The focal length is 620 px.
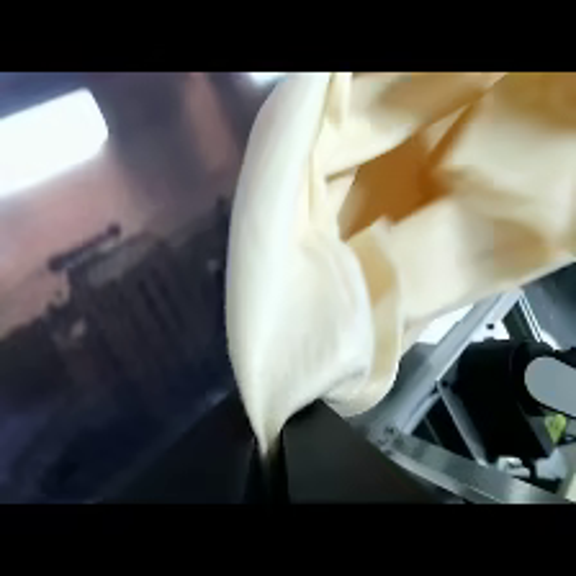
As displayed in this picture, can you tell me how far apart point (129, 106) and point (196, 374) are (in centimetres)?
24.7

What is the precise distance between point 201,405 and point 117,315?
4.61 inches

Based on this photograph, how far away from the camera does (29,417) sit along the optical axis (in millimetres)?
475

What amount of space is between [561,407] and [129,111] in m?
0.533

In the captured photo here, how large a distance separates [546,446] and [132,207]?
526 millimetres

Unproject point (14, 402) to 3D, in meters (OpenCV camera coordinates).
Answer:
(-0.193, 0.080, 0.469)

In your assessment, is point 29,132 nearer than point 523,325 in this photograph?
Yes

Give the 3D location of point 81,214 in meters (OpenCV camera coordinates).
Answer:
(-0.156, -0.069, 0.513)

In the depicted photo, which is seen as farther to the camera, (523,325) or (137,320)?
(523,325)

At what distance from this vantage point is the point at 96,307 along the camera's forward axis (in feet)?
1.692

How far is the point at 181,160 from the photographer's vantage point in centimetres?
57.3

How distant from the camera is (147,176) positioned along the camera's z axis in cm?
55.2

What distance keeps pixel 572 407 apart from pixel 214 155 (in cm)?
45.7

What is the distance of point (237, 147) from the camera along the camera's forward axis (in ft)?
2.010

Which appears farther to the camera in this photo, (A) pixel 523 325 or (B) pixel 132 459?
(A) pixel 523 325

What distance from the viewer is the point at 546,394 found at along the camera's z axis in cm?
66.9

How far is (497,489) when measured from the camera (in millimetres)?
494

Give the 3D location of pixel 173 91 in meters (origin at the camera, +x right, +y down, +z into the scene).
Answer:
(-0.087, -0.189, 0.565)

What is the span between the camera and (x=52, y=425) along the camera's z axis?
48.6cm

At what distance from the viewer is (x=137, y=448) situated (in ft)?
1.737

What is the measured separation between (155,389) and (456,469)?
0.900 ft
